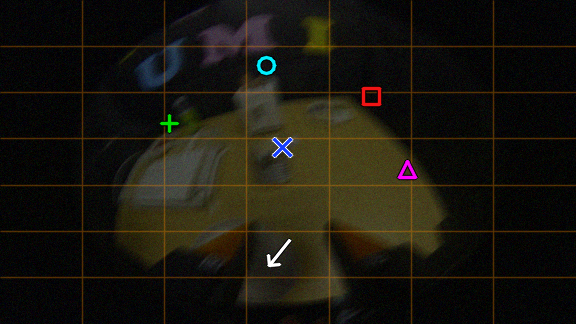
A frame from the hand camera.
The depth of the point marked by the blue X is 200 mm.
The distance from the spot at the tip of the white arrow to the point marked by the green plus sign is 918 mm.
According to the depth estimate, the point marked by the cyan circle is 520 mm from the camera.
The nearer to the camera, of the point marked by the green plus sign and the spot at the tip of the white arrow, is the spot at the tip of the white arrow.
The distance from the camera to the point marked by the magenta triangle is 282 mm.
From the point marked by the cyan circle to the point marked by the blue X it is 613 mm.
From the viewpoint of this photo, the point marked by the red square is 707 mm away.
